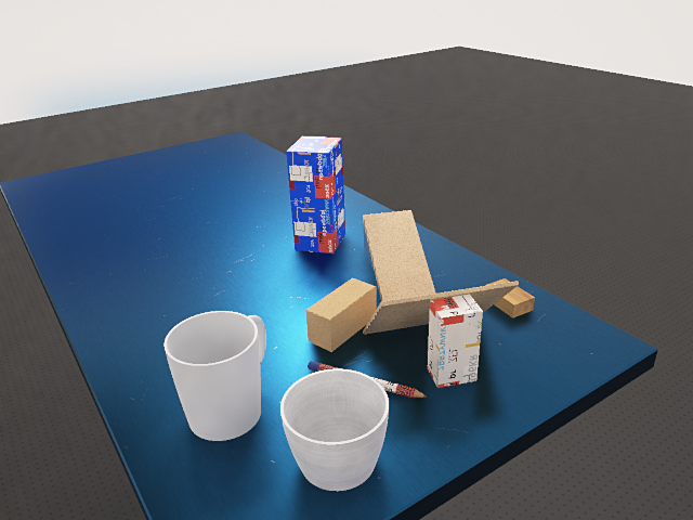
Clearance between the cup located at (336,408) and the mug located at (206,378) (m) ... 0.05
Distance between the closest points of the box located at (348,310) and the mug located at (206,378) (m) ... 0.07
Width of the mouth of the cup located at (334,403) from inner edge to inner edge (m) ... 0.09
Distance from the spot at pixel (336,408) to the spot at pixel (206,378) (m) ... 0.13
